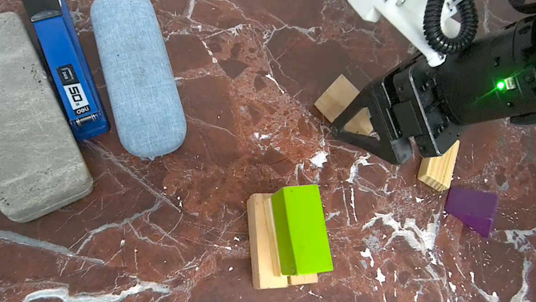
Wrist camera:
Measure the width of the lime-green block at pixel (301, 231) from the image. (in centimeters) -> approximately 3.7 cm
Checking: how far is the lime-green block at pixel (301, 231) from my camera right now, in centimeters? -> approximately 22.9 cm
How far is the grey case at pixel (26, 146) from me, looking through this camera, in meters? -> approximately 0.245 m
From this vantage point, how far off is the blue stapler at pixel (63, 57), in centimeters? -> approximately 26.0 cm
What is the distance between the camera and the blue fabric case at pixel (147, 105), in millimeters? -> approximately 270 mm
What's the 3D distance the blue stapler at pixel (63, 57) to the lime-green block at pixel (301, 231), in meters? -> approximately 0.232 m
